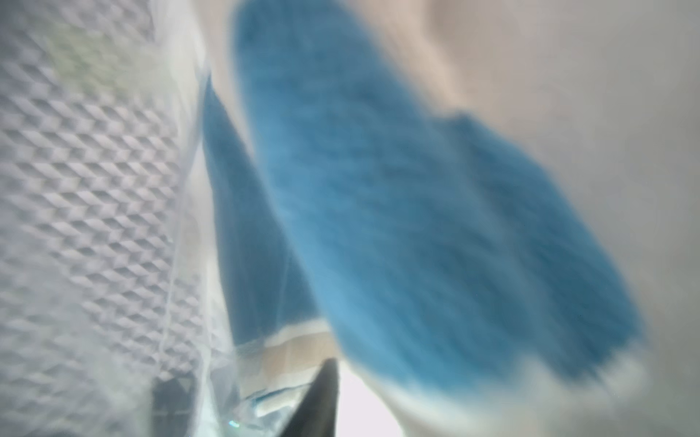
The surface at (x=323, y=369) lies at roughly 8.4 centimeters from the camera.
